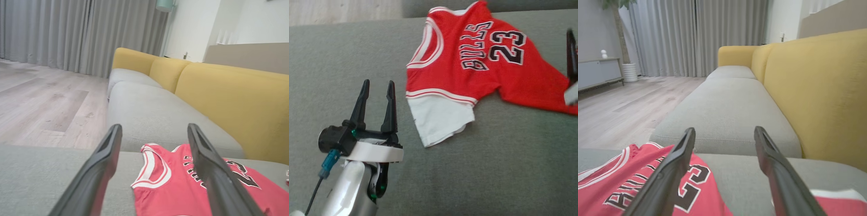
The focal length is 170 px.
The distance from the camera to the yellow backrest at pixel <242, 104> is 81cm.
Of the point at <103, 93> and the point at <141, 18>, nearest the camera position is the point at <103, 93>.
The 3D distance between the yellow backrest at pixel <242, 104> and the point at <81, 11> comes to 330cm.
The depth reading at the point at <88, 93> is 217cm.
